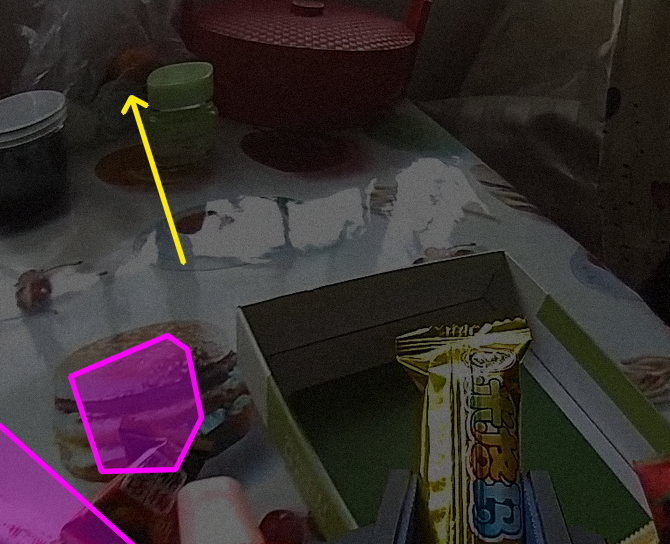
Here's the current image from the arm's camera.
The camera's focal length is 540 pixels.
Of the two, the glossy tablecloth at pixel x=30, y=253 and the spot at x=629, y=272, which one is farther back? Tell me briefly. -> The spot at x=629, y=272, by depth.
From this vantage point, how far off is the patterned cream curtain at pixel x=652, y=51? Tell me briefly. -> About 562 mm.
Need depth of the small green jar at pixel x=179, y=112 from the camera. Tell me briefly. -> Roughly 358 mm.
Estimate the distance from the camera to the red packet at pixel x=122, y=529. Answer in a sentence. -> Its depth is about 163 mm.
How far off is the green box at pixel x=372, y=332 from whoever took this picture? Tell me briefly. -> About 265 mm from the camera.
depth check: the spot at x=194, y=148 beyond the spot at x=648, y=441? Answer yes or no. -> yes
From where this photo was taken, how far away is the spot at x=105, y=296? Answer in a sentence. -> I'd estimate 269 mm.
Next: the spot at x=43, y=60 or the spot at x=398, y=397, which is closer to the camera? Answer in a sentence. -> That's the spot at x=398, y=397.
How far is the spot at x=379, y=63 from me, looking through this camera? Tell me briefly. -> Approximately 440 mm.
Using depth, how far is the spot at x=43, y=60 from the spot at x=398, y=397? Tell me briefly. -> About 361 mm apart.
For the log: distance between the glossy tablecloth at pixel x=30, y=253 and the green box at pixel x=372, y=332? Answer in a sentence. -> It comes to 211 mm.
